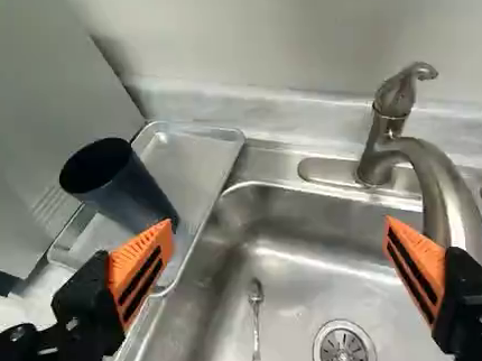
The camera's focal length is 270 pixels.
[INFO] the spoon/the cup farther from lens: the spoon
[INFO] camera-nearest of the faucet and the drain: the faucet
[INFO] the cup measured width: 3 inches
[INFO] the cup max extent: 7 inches
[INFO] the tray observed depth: 23 inches
